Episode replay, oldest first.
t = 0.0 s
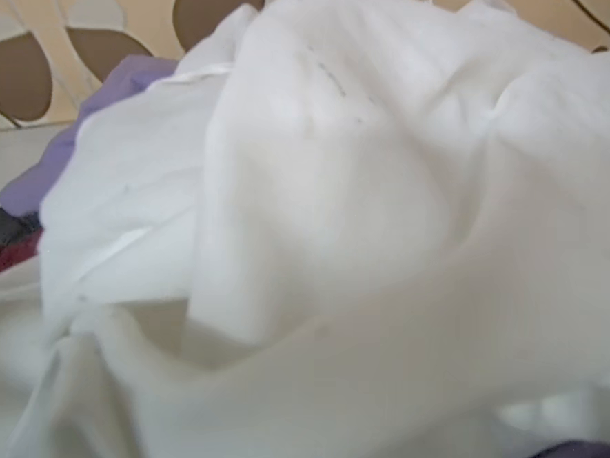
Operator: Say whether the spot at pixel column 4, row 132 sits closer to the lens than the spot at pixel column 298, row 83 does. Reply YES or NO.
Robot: NO.
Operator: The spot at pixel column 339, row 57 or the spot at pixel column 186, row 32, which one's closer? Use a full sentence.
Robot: Of the spot at pixel column 186, row 32 and the spot at pixel column 339, row 57, the one in front from the camera's view is the spot at pixel column 339, row 57.
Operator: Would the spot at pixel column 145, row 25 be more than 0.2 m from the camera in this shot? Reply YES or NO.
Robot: YES.
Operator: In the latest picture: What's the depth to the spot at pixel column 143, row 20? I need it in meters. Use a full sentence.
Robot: In camera coordinates, the spot at pixel column 143, row 20 has a depth of 0.469 m.
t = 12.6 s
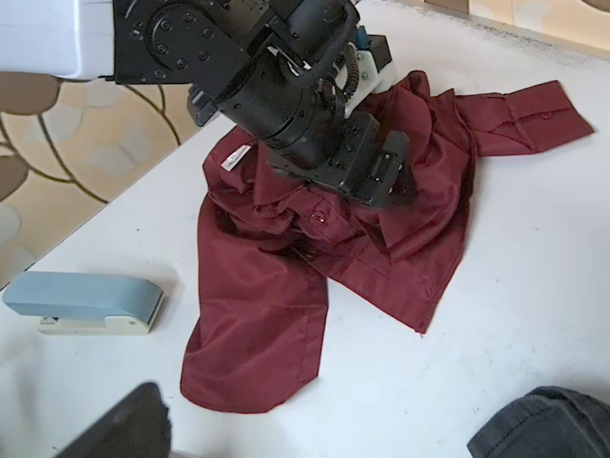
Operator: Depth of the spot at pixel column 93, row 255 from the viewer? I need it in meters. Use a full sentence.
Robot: In camera coordinates, the spot at pixel column 93, row 255 has a depth of 0.642 m.
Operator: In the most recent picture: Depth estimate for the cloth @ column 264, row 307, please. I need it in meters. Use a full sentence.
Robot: The depth of the cloth @ column 264, row 307 is 0.442 m.
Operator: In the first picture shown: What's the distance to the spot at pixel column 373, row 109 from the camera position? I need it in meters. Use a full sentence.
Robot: Relative to the camera, the spot at pixel column 373, row 109 sits at a depth of 0.107 m.
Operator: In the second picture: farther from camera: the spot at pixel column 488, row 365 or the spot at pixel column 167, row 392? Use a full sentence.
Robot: Ranking the spot at pixel column 488, row 365 and the spot at pixel column 167, row 392 by depth, the farther comes out as the spot at pixel column 167, row 392.
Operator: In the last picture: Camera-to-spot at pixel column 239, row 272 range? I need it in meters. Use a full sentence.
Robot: The z-distance from the camera to the spot at pixel column 239, row 272 is 0.464 m.
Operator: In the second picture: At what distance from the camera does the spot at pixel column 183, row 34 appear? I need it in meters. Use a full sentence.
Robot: Along the camera's viewing axis, the spot at pixel column 183, row 34 is 0.296 m out.
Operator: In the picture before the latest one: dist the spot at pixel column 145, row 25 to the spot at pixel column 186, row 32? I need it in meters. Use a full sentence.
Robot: From the spot at pixel column 145, row 25 to the spot at pixel column 186, row 32 it is 0.039 m.
